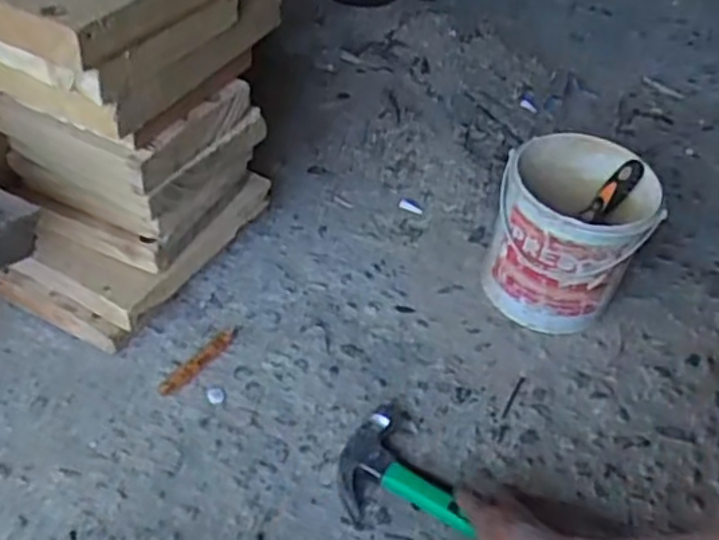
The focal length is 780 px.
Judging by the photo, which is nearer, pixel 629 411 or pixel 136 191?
pixel 136 191

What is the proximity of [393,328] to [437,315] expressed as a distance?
0.207ft

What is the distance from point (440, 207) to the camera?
3.694ft

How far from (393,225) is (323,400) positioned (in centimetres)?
33.1

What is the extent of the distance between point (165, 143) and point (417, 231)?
16.65 inches

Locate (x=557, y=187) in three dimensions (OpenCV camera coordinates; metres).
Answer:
(0.261, -0.109, 1.030)

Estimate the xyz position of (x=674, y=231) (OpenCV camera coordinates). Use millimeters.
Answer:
(467, -57, 1162)

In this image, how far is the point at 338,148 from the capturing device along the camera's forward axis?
1.22m

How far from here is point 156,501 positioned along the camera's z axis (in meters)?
0.77

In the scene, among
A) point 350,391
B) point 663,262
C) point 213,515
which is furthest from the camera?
point 663,262

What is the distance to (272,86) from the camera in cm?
123.8

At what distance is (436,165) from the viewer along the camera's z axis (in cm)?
115.9

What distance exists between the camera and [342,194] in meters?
1.16

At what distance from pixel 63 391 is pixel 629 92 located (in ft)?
3.87

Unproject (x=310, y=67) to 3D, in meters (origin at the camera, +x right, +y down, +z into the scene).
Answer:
(-0.083, -0.342, 1.315)

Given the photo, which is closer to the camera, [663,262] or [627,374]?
[627,374]

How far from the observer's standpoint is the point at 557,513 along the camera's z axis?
797mm

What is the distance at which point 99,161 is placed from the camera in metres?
0.79

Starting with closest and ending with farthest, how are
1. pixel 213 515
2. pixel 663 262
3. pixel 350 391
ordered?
pixel 213 515, pixel 350 391, pixel 663 262

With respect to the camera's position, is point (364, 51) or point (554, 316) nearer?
point (554, 316)

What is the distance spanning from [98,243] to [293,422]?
0.984 ft

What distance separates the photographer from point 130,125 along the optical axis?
0.72m

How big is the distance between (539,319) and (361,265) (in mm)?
245
